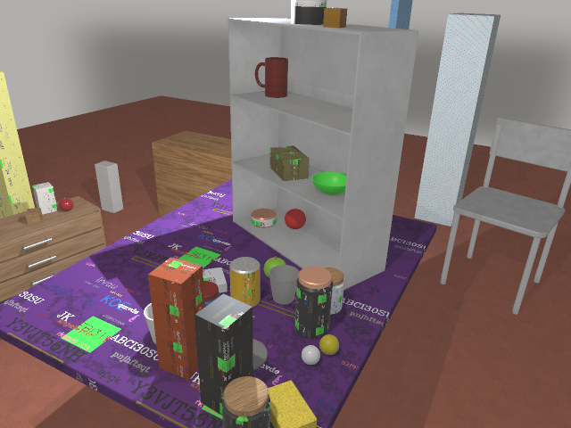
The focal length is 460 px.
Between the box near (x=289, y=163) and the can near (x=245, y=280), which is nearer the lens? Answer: The can, I think.
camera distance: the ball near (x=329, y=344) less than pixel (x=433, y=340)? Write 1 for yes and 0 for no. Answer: 1
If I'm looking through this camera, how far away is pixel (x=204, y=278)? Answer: Approximately 1.20 m.
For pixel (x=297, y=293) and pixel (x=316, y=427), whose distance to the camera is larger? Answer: The more distant is pixel (x=297, y=293).
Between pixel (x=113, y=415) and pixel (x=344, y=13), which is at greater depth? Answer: Pixel (x=113, y=415) is the more distant one.
